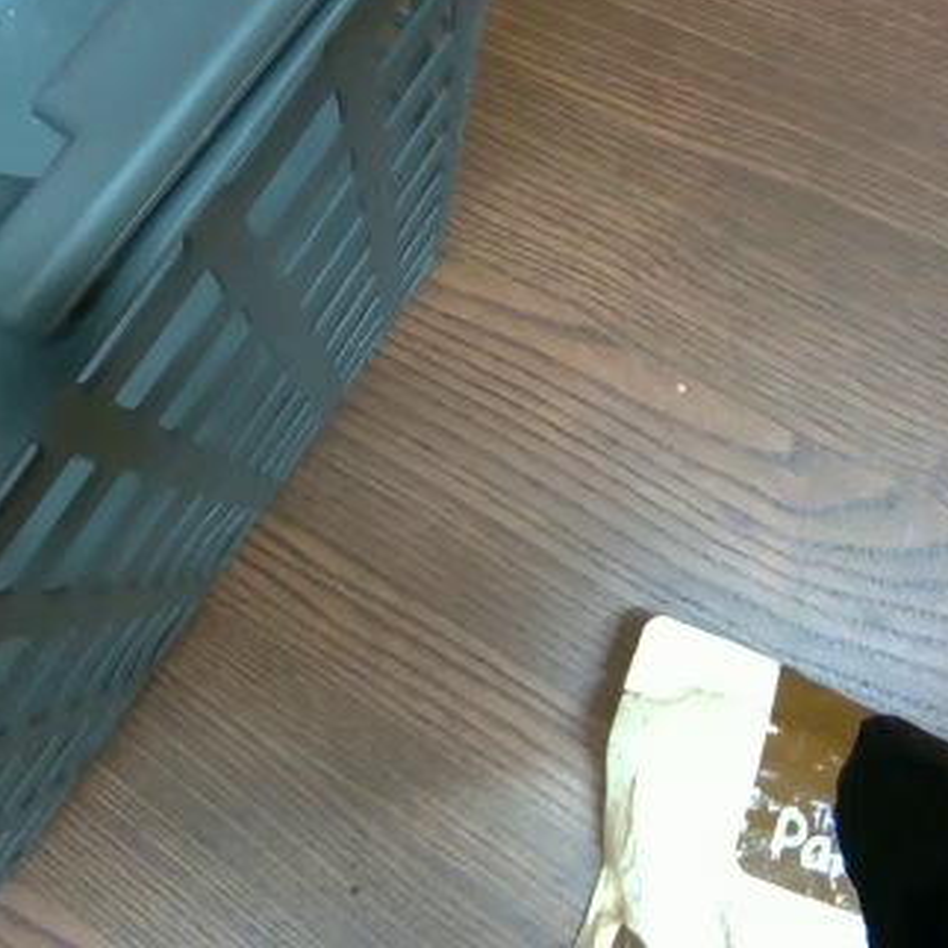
The brown pouch located at column 722, row 790: how far in front of the fingers, along the direction the hand points, in inches? Reply in plain English.
Approx. 5.5 in.
Relative to my fingertips, how far to the side is the brown pouch located at column 722, row 790, in inches? Reply in plain English.
Something like 4.2 in to the right.
in the cam frame, jaws up or down toward the brown pouch located at column 722, row 790
Reply in plain English.
Go down.
